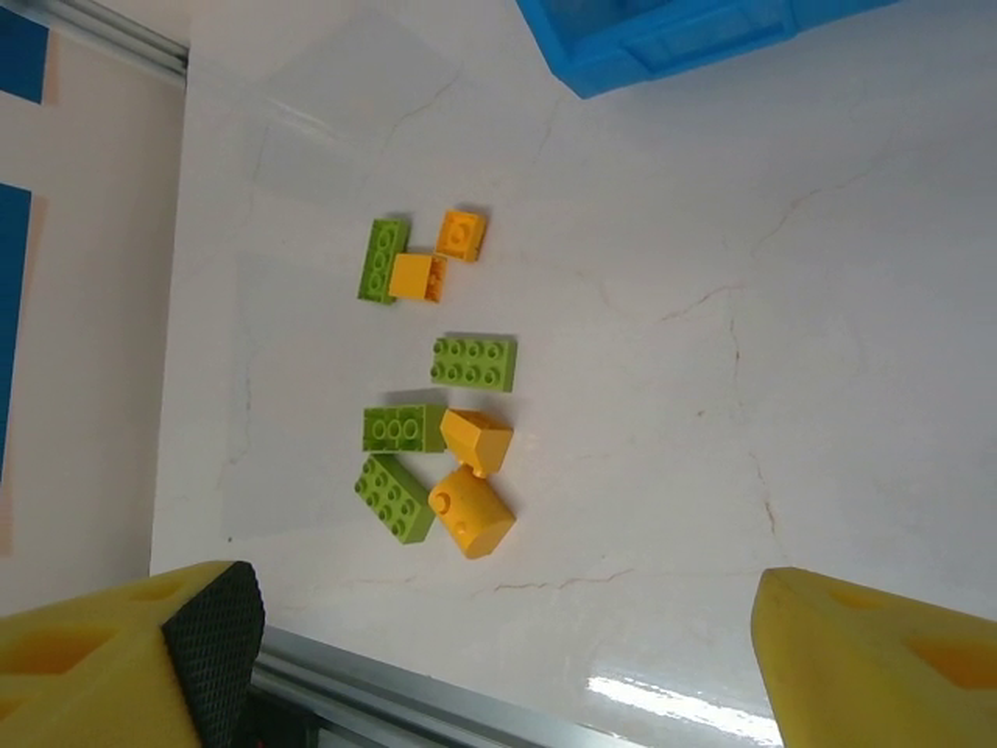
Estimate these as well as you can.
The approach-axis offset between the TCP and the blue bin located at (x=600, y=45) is 27 cm.
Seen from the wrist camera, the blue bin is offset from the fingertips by 5 cm right.
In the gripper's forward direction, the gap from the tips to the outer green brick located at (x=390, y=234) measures 39 cm.
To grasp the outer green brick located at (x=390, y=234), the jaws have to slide left.
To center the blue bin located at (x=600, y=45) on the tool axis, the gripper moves 5 cm right and 8 cm up.
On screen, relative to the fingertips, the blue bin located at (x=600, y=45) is higher.
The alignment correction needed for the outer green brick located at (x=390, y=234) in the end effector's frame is 8 cm left and 4 cm down.
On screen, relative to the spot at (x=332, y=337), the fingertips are lower.
